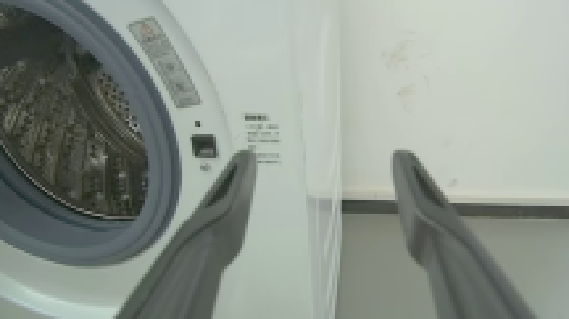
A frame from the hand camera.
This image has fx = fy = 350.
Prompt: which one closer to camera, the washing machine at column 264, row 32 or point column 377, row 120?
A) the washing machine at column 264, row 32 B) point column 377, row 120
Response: A

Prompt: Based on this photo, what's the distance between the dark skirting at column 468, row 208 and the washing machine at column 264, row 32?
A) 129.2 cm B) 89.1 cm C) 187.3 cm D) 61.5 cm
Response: B

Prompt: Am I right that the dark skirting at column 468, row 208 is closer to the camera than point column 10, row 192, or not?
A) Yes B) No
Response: B

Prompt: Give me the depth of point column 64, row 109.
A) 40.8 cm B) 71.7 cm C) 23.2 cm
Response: B

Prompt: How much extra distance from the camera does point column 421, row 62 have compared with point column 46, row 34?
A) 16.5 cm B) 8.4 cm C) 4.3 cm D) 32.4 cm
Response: A

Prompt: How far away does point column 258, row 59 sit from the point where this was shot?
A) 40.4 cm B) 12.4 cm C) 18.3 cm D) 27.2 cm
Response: D

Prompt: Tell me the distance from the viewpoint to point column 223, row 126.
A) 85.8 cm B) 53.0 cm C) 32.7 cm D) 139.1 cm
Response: C

